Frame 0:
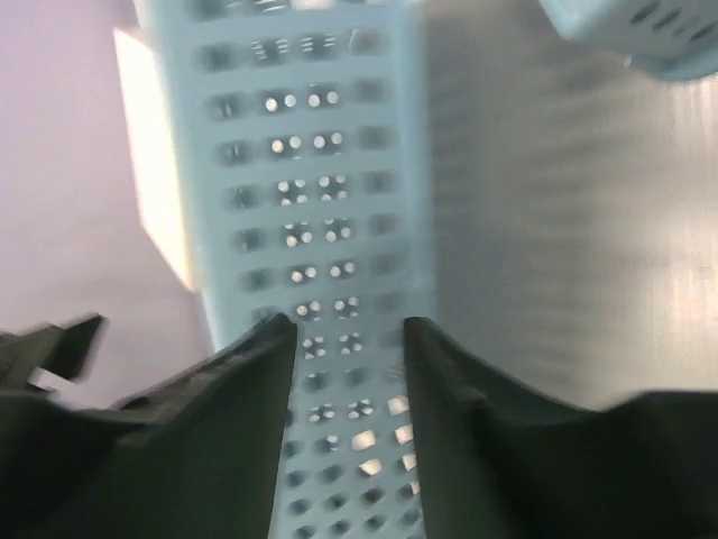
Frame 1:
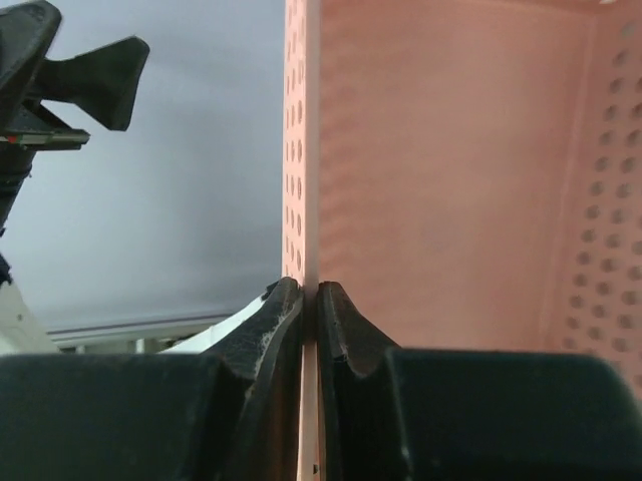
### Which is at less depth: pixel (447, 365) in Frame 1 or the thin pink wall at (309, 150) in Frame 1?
pixel (447, 365) in Frame 1

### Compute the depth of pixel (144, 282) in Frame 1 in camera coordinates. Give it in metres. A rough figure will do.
0.72

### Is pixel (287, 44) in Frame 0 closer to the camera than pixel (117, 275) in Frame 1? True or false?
True

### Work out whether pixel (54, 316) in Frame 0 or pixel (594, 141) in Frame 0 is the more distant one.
pixel (54, 316) in Frame 0

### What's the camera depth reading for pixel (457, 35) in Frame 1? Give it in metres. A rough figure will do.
0.21

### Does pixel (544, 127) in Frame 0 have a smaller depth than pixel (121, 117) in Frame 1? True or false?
True

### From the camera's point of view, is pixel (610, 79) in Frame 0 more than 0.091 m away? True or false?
True

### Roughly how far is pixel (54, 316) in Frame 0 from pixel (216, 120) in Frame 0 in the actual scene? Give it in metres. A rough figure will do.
0.74

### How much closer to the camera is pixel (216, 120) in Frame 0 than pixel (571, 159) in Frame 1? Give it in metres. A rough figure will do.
0.12

